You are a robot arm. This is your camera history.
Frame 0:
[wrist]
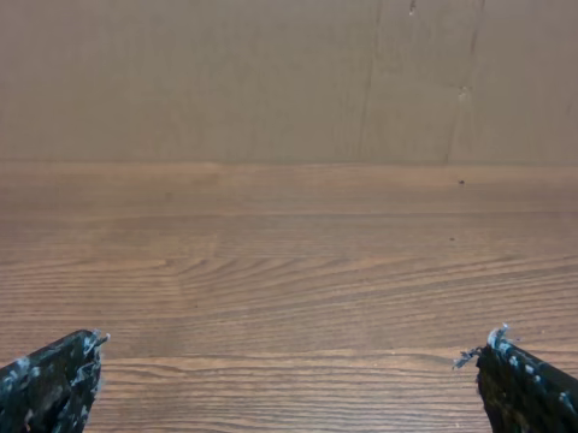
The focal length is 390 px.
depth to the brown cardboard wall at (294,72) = 56.3 centimeters.
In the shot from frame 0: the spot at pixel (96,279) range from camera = 37.2 centimeters.
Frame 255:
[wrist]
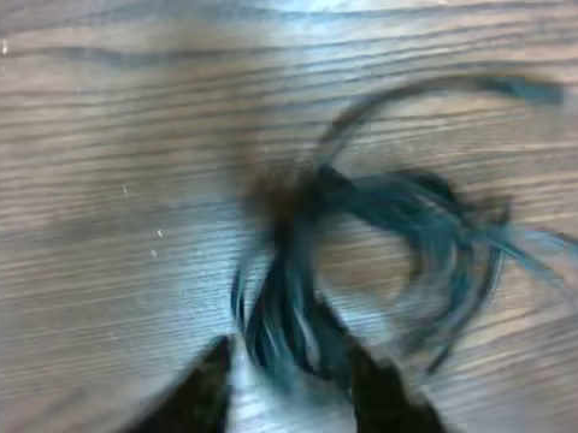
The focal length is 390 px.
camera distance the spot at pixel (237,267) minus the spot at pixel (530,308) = -2.8 centimeters.
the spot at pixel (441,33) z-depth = 15.5 centimeters.
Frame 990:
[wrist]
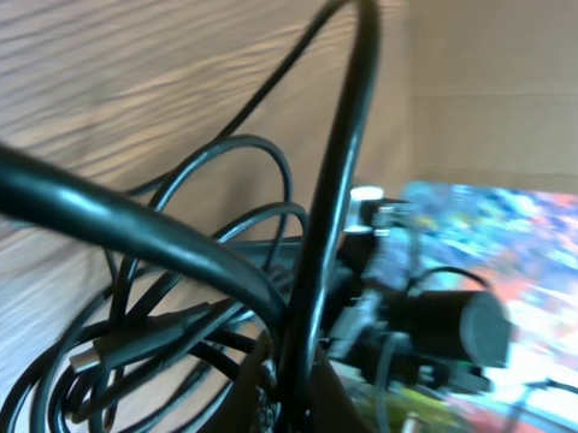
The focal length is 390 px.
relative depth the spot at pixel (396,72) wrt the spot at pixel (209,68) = 42.9 centimeters.
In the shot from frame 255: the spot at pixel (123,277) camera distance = 18.1 centimeters.
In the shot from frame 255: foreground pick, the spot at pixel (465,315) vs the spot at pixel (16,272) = The spot at pixel (16,272).
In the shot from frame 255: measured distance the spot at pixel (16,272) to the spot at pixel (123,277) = 4.6 centimeters.
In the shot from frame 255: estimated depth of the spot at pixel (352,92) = 16.0 centimeters.
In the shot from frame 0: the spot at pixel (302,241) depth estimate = 43.5 centimeters.
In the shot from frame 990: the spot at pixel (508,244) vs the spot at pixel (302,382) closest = The spot at pixel (302,382).
